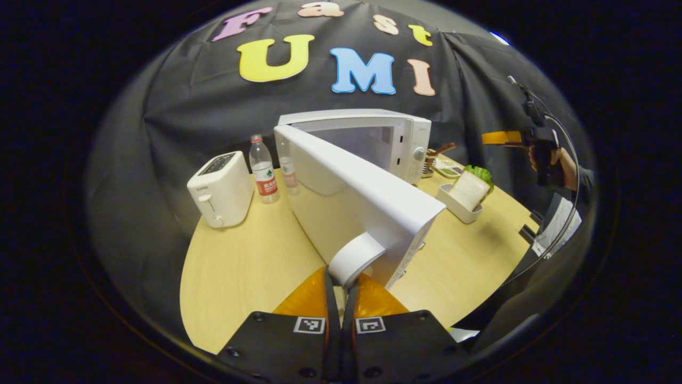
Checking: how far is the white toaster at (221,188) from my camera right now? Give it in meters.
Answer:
It's 0.341 m away.
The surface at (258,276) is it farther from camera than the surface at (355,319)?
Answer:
Yes.
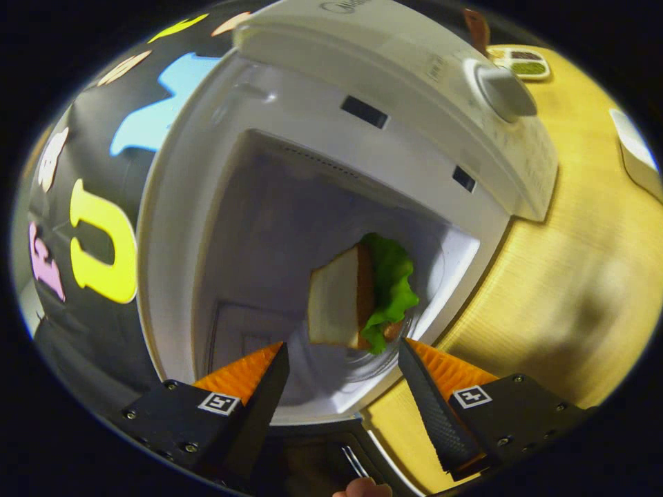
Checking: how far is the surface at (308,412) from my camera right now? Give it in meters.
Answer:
It's 0.207 m away.
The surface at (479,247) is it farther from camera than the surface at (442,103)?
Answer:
Yes.
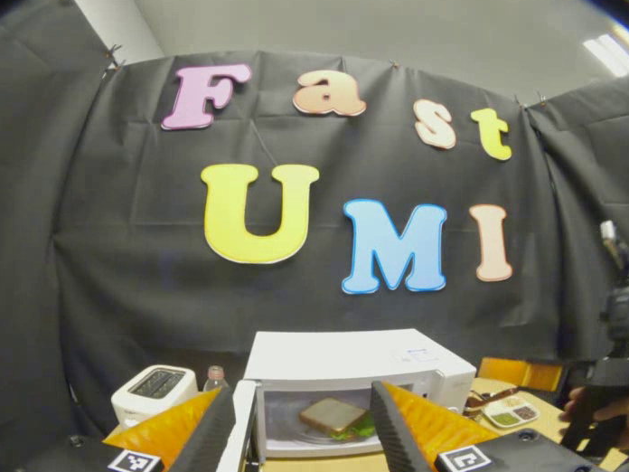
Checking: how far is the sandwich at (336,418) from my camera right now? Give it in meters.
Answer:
It's 0.516 m away.
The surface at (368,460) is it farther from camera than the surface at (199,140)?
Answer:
No.
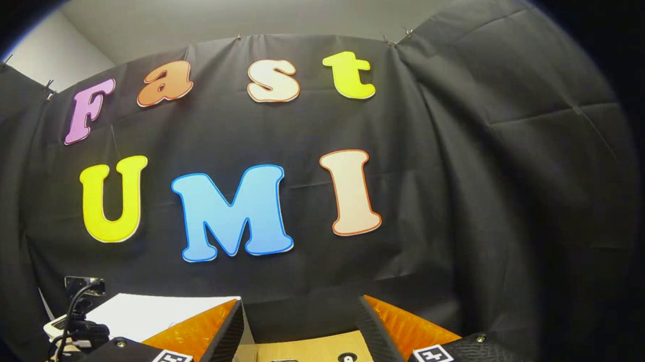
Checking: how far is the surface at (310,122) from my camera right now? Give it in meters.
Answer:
It's 0.744 m away.
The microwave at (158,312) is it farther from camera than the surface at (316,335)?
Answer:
No.
